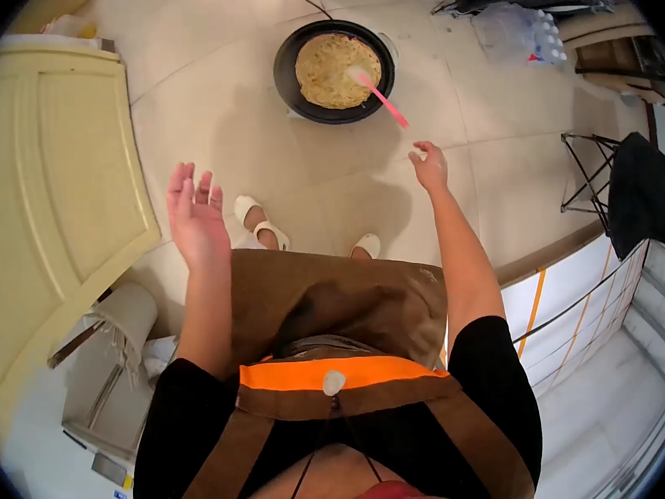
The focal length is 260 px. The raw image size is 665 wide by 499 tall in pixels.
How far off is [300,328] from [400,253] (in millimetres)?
580

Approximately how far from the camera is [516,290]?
0.907m

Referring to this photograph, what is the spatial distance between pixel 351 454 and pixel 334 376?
0.269 feet

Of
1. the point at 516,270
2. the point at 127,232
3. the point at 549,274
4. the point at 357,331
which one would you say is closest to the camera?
the point at 357,331

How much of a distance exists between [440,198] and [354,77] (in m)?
0.496

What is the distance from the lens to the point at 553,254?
74.6 centimetres

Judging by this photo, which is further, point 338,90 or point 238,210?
point 238,210

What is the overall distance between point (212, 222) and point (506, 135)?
1075 mm

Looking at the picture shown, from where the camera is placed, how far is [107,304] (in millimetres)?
738

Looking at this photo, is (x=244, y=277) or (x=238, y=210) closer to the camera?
(x=244, y=277)

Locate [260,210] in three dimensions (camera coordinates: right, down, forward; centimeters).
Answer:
(-24.1, -13.1, 82.8)

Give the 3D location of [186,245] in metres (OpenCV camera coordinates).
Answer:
(-0.168, -0.005, 0.260)

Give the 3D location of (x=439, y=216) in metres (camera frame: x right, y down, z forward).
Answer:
(0.189, -0.058, 0.423)

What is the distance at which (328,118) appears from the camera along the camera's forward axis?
68.7 centimetres

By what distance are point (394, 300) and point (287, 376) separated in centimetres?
31.0

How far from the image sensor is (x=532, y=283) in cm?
91.4

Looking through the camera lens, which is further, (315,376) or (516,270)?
(516,270)

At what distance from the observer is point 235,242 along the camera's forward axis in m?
0.709

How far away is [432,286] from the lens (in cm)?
51.1

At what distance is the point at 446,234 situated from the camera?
1.307ft

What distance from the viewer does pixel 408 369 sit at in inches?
10.25

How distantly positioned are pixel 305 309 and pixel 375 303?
141 mm

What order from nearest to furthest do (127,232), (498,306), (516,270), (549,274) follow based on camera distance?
(498,306)
(127,232)
(516,270)
(549,274)
